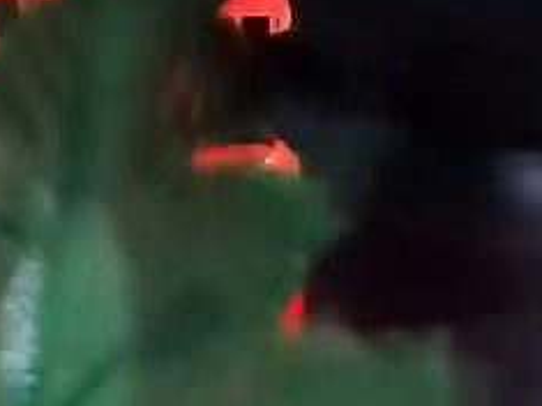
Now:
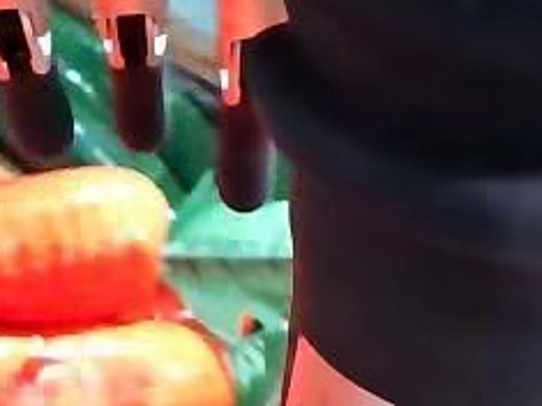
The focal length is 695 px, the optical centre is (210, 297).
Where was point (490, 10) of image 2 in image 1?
on the gripper
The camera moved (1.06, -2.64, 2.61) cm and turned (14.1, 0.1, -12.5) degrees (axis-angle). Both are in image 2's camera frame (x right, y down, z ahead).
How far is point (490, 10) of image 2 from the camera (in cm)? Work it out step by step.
Same point in image 1: it moves with the camera, so can't triangulate
Depth ≈ 4.7 cm
